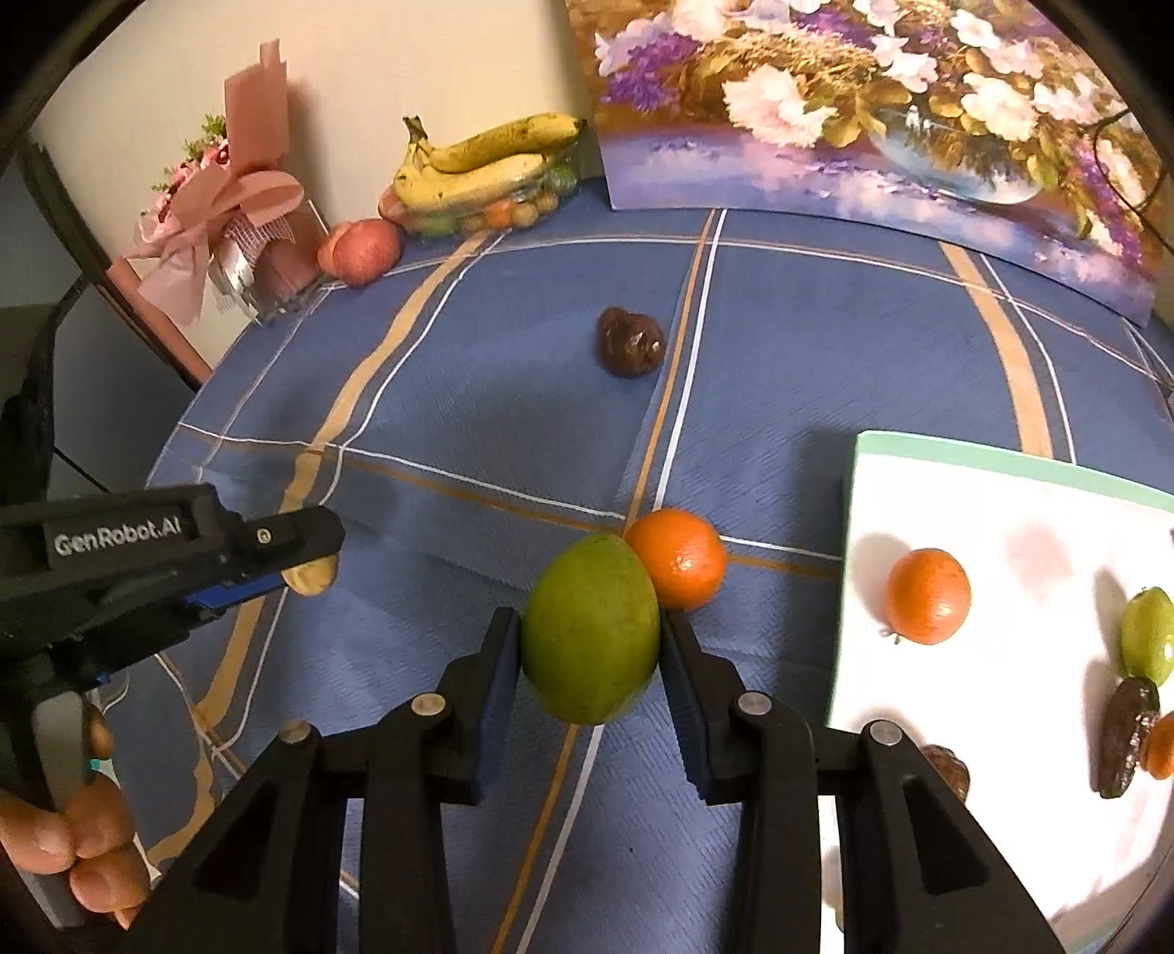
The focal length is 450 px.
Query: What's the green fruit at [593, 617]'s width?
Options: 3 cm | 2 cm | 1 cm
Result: 3 cm
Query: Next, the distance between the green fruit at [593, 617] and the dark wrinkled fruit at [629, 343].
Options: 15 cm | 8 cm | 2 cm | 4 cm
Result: 15 cm
